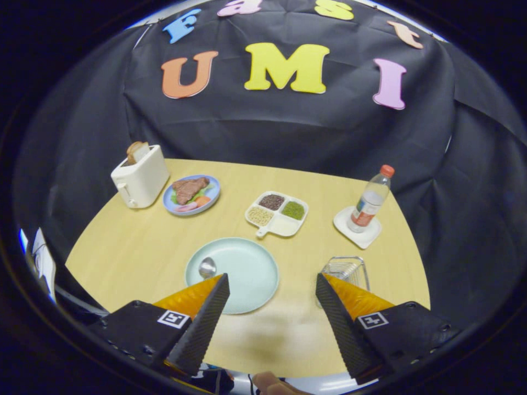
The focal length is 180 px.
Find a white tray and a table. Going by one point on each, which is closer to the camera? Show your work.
White tray: at (283, 225), depth ~ 46.7 cm
Table: at (143, 247), depth ~ 35.3 cm
Compare the depths: 35.3 < 46.7
Answer: table
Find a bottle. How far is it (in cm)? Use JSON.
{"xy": [371, 200], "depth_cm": 38.1}
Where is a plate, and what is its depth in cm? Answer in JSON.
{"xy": [247, 269], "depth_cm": 35.7}
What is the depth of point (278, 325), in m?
0.26
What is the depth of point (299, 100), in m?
0.60
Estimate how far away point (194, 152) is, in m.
0.79
